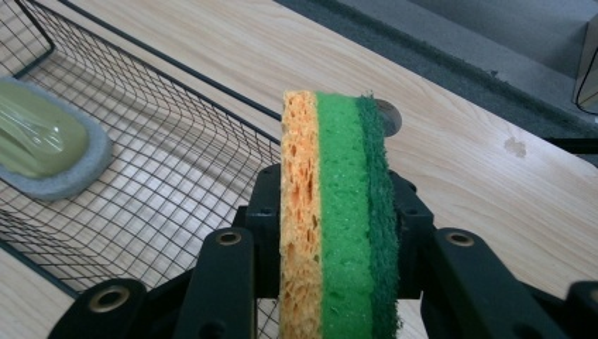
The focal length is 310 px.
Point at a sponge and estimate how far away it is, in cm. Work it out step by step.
Position in the image: (339, 247)
Endpoints: (281, 214), (394, 214)
Apparent size = 394 - 281 = 113 px
Actual size: about 2.6 cm
Distance = focal length * actual size / apparent size = 310 * 2.6 / 113 = 7.1 cm
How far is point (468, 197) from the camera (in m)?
0.304
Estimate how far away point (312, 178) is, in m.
0.073
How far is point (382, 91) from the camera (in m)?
0.350
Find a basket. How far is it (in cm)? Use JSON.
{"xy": [126, 230], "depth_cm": 25.3}
